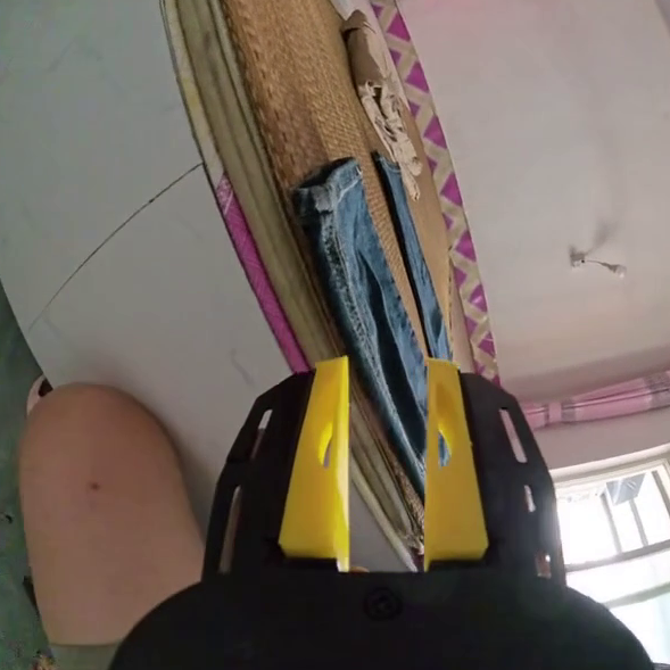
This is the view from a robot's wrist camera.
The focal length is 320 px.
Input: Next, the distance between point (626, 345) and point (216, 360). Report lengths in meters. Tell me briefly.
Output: It's about 4.57 m.
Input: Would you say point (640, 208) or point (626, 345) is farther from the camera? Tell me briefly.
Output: Point (626, 345), I'd say.
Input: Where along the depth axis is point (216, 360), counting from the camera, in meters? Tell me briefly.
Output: The depth is 0.47 m.
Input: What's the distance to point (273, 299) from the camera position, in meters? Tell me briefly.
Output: About 0.40 m.
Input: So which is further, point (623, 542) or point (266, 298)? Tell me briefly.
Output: Point (623, 542) is further away.
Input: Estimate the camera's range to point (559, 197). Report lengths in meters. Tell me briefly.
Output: The camera is 2.60 m from point (559, 197).
